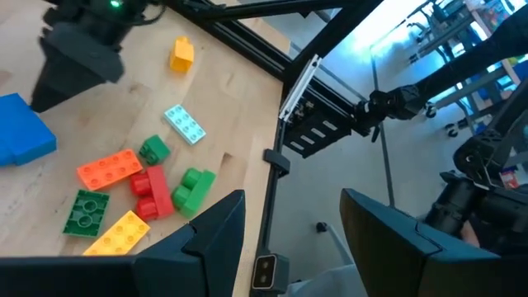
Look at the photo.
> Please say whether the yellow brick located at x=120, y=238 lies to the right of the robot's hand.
No
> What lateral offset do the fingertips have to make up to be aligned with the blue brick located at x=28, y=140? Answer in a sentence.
It's 25.4 cm to the left.
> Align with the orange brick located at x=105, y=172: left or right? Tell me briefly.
Left, as far as I can tell.
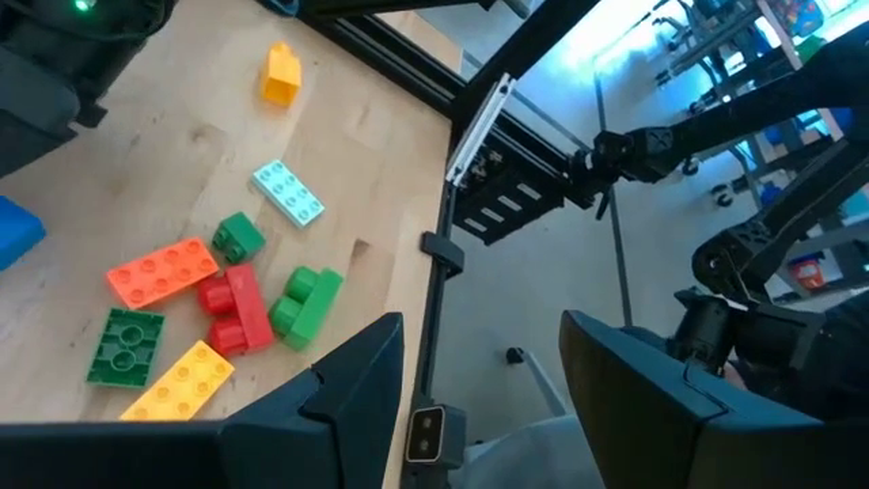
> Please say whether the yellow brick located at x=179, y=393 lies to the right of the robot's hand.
No
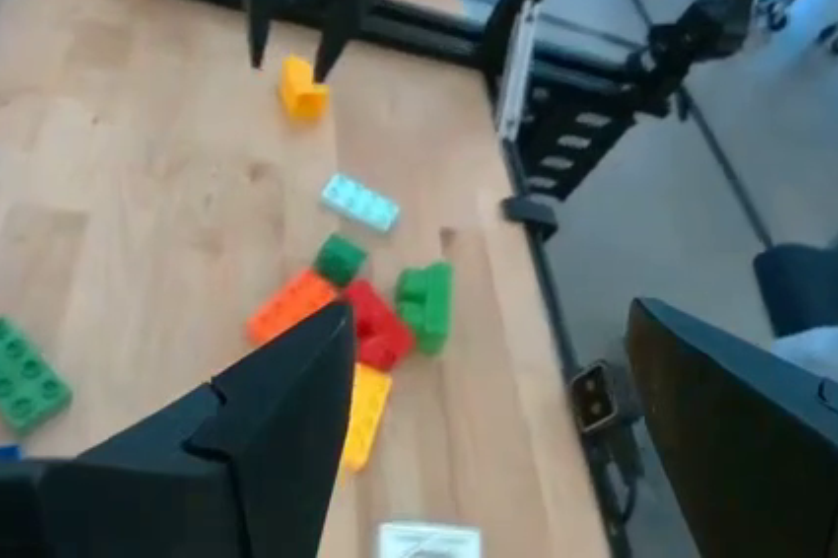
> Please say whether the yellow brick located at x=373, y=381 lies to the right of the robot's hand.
No
